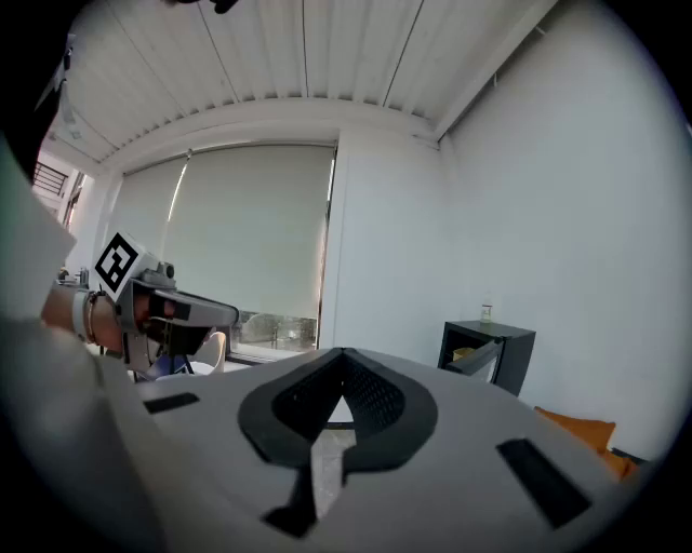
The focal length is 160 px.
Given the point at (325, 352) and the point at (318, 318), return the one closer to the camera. the point at (325, 352)
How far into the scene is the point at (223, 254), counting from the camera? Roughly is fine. 117 cm
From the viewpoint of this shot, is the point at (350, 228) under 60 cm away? no
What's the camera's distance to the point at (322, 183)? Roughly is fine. 130 cm
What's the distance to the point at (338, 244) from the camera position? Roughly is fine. 112 cm
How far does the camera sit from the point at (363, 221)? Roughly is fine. 116 cm
